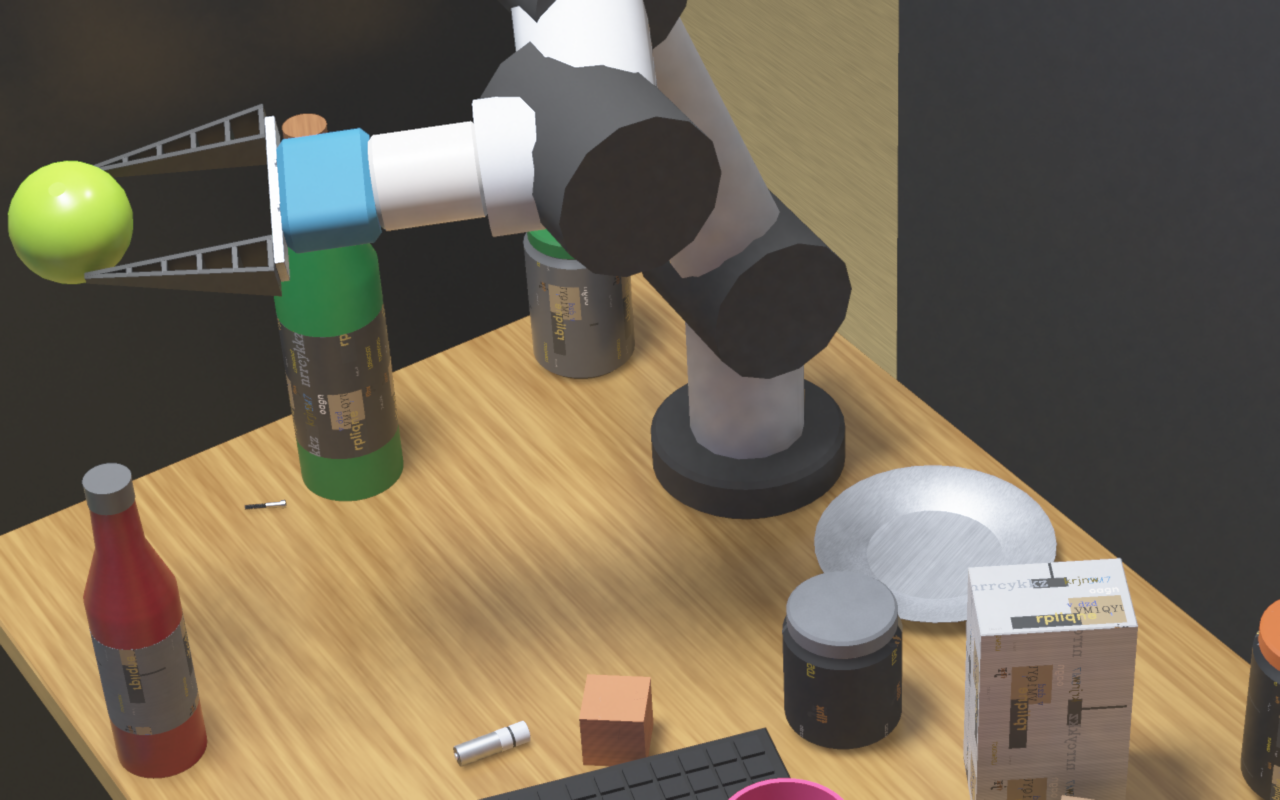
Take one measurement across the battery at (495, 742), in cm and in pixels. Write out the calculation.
Real size ≈ 5.2 cm
Opposite edges: (455, 757), (528, 730)
Size in pixels = √((528 − 455)² + (757 − 730)²) = 78 px
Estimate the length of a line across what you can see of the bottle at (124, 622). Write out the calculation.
Real size ≈ 5.9 cm
Opposite edges: (90, 629), (182, 611)
Size in pixels = √((182 − 90)² + (629 − 611)²) = 94 px
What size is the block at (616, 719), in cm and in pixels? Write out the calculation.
Real size ≈ 5.7 cm
Opposite edges: (616, 676), (616, 764)
Size in pixels = 764 − 676 = 88 px
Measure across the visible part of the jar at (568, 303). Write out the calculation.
Real size ≈ 7.8 cm
Opposite edges: (529, 307), (631, 298)
Size in pixels = √((631 − 529)² + (307 − 298)²) = 102 px
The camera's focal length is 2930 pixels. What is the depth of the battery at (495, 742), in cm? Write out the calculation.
Depth = focal length × real size ÷ size in pixels = 2930 × 5.2 ÷ 78 = 195.3 cm
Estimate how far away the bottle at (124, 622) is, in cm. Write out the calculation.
Depth = focal length × real size ÷ size in pixels = 2930 × 5.9 ÷ 94 = 183.9 cm
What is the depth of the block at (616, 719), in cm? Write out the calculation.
Depth = focal length × real size ÷ size in pixels = 2930 × 5.7 ÷ 88 = 189.8 cm
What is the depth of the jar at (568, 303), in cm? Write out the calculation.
Depth = focal length × real size ÷ size in pixels = 2930 × 7.8 ÷ 102 = 224.1 cm
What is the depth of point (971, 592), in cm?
179.7
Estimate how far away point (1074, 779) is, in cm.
183.5
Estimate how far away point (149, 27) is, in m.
2.28
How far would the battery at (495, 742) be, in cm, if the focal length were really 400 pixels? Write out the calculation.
Depth = focal length × real size ÷ size in pixels = 400 × 5.2 ÷ 78 = 26.7 cm
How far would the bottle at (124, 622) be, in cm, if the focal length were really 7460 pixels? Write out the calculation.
Depth = focal length × real size ÷ size in pixels = 7460 × 5.9 ÷ 94 = 468.2 cm
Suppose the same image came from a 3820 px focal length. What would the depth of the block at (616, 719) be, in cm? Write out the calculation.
Depth = focal length × real size ÷ size in pixels = 3820 × 5.7 ÷ 88 = 247.4 cm
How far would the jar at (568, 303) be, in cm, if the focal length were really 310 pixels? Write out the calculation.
Depth = focal length × real size ÷ size in pixels = 310 × 7.8 ÷ 102 = 23.7 cm
